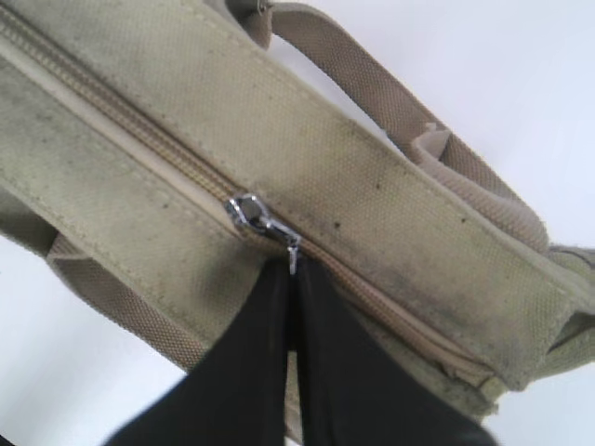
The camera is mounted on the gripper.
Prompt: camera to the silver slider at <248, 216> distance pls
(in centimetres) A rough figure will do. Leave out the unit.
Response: 12

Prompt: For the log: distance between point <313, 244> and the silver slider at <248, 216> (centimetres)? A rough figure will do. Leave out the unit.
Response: 2

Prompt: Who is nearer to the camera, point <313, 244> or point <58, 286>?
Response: point <313, 244>

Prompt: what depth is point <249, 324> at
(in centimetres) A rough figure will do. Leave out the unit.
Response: 9

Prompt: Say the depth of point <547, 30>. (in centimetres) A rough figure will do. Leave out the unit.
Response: 32

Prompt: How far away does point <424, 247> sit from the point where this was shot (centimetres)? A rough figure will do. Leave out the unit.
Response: 12

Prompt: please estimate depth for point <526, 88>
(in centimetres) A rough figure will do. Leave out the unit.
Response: 32

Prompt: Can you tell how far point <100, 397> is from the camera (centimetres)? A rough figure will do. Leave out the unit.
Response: 32

